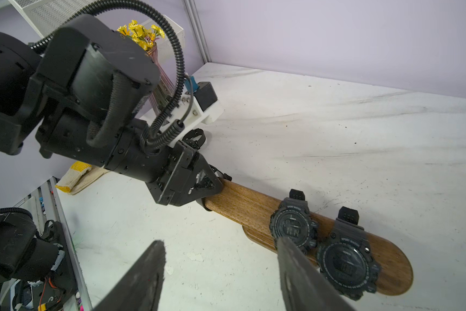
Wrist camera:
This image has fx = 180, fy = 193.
* **the black watch at (349, 267) depth (from camera):** 18.3 centimetres
* **the black watch at (349, 267) width:** 5.2 centimetres
